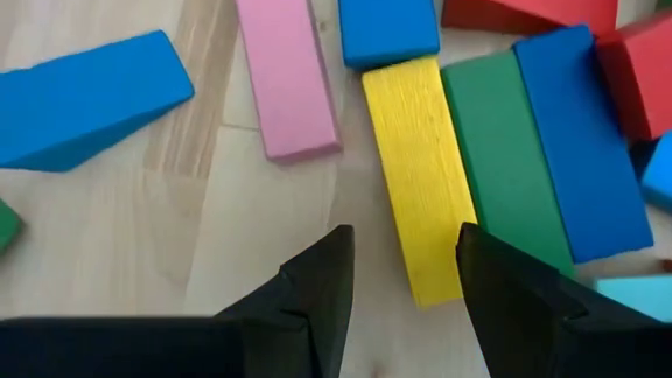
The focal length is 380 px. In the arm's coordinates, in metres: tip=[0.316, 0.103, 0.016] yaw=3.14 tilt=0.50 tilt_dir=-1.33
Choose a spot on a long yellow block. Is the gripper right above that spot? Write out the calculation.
Long yellow block: at (420, 177)
Spot straight below the gripper: (413, 236)
Error right in the picture ≈ 0.003 m
Error up in the picture ≈ 0.019 m
Picture right, in the arm's axes = (cos(yaw), sin(yaw)) = (cos(3.14), sin(3.14)) = (-1.000, 0.002)
Picture up, in the arm's axes = (-sin(yaw), cos(yaw)) = (-0.002, -1.000)
Move = error right * picture right + error up * picture up = 0.003 * (-1.000, 0.002) + 0.019 * (-0.002, -1.000) = (-0.003, -0.019) m
New position = tip + move = (0.316, 0.103) + (-0.003, -0.019) = (0.313, 0.084) m
Distance to move = sqrt((-0.003)^2 + (-0.019)^2) = 0.019 m
Lined up (within 0.02 m)? 0.019 < 0.02, so yes
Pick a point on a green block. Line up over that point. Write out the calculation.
Green block: at (504, 160)
Spot straight below the gripper: (413, 236)
Error right in the picture ≈ 0.029 m
Error up in the picture ≈ 0.024 m
Picture right, in the arm's axes = (cos(yaw), sin(yaw)) = (cos(3.14), sin(3.14)) = (-1.000, 0.002)
Picture up, in the arm's axes = (-sin(yaw), cos(yaw)) = (-0.002, -1.000)
Move = error right * picture right + error up * picture up = 0.029 * (-1.000, 0.002) + 0.024 * (-0.002, -1.000) = (-0.029, -0.024) m
New position = tip + move = (0.316, 0.103) + (-0.029, -0.024) = (0.287, 0.079) m
Distance to move = sqrt((-0.029)^2 + (-0.024)^2) = 0.038 m
Already lined up (within 0.02 m)? 0.038 >= 0.02, so no
